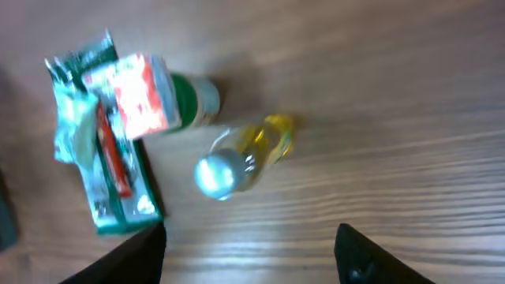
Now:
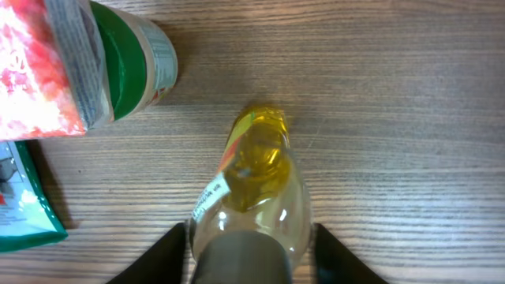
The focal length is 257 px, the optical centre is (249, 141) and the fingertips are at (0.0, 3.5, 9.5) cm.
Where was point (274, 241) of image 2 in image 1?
[237, 153]
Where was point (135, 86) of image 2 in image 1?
[191, 109]
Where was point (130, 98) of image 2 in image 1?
[189, 116]
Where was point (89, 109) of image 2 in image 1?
[169, 115]
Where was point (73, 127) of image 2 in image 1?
[163, 125]
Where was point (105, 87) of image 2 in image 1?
[176, 106]
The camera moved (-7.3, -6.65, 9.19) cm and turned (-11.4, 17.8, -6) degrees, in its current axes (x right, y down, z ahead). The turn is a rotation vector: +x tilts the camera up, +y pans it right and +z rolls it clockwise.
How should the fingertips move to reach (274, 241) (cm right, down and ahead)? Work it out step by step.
Same point in image 1: (237, 153)
Lens distortion: small
Without the rotation = (237, 153) rotated by (11.4, -17.8, 6) degrees = (154, 94)
Parallax in y = 94 − 241 = -147 px
Pixels from centre = 94 − 141 = -47 px
Depth = (focal length × move down − pixels from centre × move ahead) / parallax = (257 × (-6.65) − (-47) × 9.19) / (-147) = (-1709.05 − (-431.93)) / (-147) = -1277.12 / (-147) = 8.7 cm
Right of the camera = (x − centre x) × depth / focal length = (274 − 249) × 8.7 / 257 = 0.8 cm
Down from the camera = (y − centre y) × depth / focal length = (241 − 141) × 8.7 / 257 = 3.4 cm
From the fingertips = (right, down, depth) − fingertips = (0.8, 3.4, 8.7) − (0.0, 3.5, 9.5) = (0.8, -0.1, -0.8) cm
Between the fingers? yes
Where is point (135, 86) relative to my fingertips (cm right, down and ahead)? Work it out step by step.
Same point in image 1: (191, 109)
Lens distortion: small
Without the rotation = (191, 109) rotated by (11.4, -17.8, 6) degrees = (99, 35)
Parallax in y = 35 − 86 = -51 px
Pixels from centre = 35 − 141 = -106 px
Depth = (focal length × move down − pixels from centre × move ahead) / parallax = (257 × (-6.65) − (-106) × 9.19) / (-51) = (-1709.05 − (-974.14)) / (-51) = -734.91 / (-51) = 14.4 cm
Right of the camera = (x − centre x) × depth / focal length = (135 − 249) × 14.4 / 257 = -6.4 cm
Down from the camera = (y − centre y) × depth / focal length = (86 − 141) × 14.4 / 257 = -3.1 cm
From the fingertips = (right, down, depth) − fingertips = (-6.4, -3.1, 14.4) − (0.0, 3.5, 9.5) = (-6.4, -6.6, 4.9) cm
Between the fingers? no
